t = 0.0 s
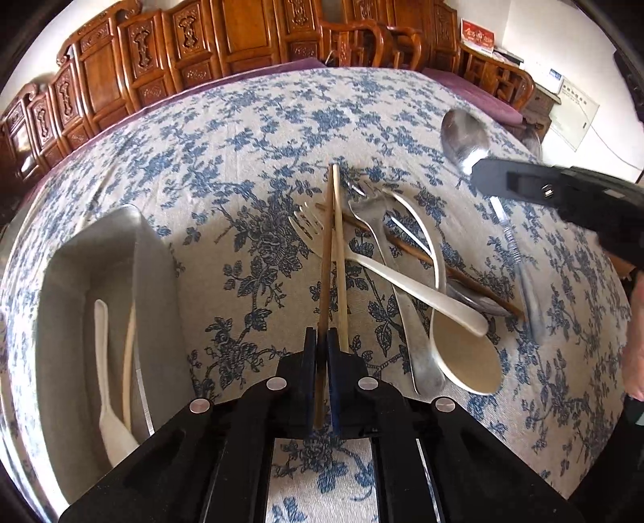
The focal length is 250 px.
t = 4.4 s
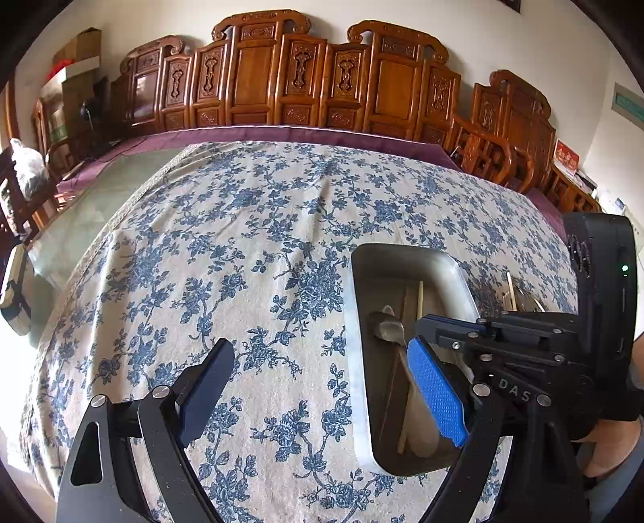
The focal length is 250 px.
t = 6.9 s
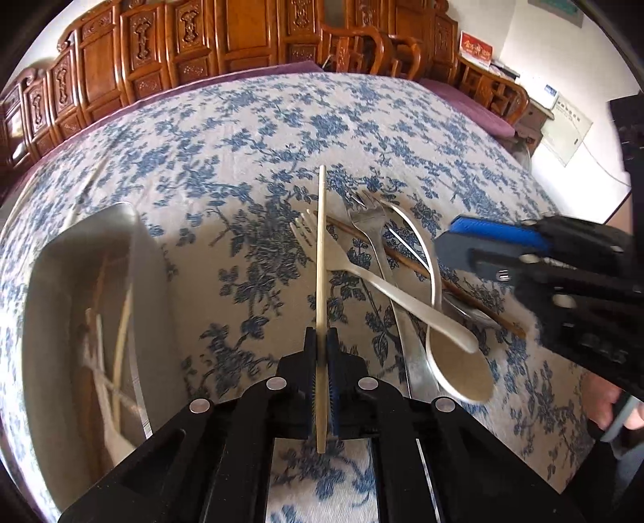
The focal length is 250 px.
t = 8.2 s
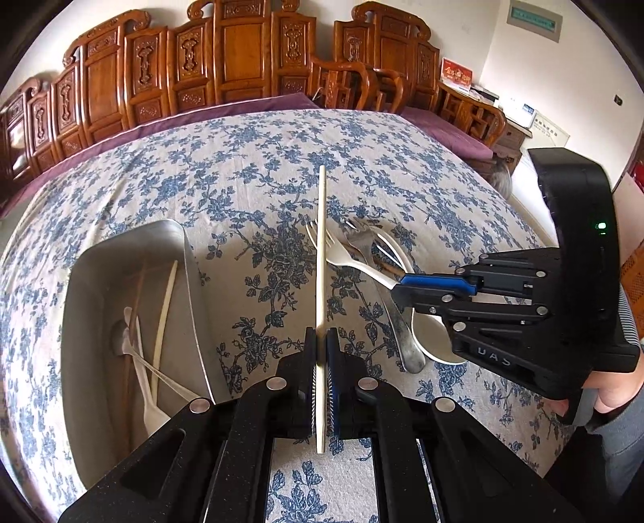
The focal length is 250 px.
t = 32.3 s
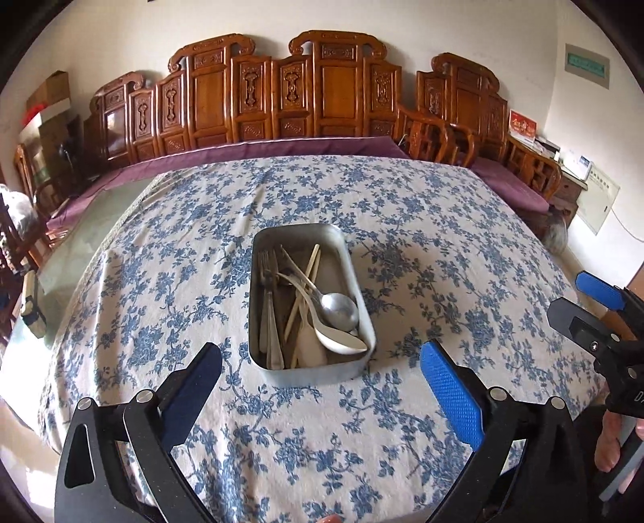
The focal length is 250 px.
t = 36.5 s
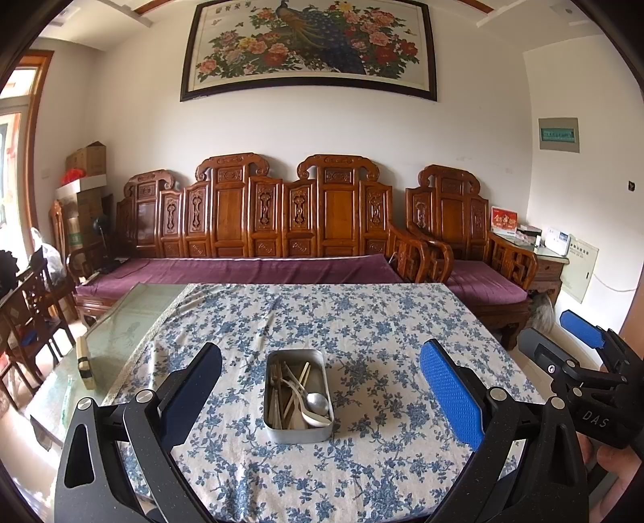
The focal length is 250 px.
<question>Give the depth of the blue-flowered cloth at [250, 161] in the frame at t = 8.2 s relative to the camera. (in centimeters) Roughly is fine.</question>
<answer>34</answer>
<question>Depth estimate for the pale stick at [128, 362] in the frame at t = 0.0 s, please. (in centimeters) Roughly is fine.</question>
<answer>13</answer>
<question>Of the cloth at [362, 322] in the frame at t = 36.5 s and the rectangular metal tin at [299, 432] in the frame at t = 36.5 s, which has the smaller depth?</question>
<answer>rectangular metal tin</answer>
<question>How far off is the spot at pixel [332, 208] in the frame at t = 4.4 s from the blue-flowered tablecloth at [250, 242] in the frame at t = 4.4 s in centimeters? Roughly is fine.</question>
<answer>14</answer>
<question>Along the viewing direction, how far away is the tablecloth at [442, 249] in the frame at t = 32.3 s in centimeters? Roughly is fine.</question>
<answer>40</answer>
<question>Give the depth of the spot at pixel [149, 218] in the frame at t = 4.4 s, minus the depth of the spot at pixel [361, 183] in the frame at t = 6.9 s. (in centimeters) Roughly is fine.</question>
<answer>11</answer>
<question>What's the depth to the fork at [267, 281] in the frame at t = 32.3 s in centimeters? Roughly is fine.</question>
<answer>33</answer>
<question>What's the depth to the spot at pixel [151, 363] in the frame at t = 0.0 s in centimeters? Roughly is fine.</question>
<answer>9</answer>
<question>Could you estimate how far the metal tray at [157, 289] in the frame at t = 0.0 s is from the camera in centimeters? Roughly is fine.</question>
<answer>13</answer>
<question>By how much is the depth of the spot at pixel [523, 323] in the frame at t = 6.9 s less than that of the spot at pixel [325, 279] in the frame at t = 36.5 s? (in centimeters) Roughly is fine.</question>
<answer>106</answer>
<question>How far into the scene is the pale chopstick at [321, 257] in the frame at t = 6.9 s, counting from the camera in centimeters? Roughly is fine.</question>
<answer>15</answer>
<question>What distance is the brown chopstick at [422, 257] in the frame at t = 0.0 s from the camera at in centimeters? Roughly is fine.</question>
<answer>17</answer>
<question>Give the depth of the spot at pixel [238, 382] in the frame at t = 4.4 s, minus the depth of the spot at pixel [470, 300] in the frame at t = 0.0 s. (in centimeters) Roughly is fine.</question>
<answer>4</answer>
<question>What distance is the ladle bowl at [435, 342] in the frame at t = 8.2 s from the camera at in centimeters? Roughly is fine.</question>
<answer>18</answer>
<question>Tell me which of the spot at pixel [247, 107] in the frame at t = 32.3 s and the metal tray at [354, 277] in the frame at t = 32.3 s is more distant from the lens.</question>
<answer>spot at pixel [247, 107] in the frame at t = 32.3 s</answer>
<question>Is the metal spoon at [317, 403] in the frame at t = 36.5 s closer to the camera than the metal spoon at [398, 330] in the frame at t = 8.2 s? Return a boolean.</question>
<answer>False</answer>
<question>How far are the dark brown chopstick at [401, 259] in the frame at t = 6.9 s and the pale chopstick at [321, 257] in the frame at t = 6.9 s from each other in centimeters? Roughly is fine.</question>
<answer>7</answer>
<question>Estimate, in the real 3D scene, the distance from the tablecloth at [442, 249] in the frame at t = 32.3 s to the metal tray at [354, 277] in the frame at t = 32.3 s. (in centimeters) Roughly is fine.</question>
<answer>22</answer>
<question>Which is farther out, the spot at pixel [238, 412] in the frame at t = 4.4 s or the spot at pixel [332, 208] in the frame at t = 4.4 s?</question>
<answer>spot at pixel [332, 208] in the frame at t = 4.4 s</answer>
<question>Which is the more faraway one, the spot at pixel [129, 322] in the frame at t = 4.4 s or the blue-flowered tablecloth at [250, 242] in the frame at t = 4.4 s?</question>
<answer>blue-flowered tablecloth at [250, 242] in the frame at t = 4.4 s</answer>
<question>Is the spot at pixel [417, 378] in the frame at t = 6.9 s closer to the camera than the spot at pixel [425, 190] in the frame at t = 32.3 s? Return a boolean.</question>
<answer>True</answer>
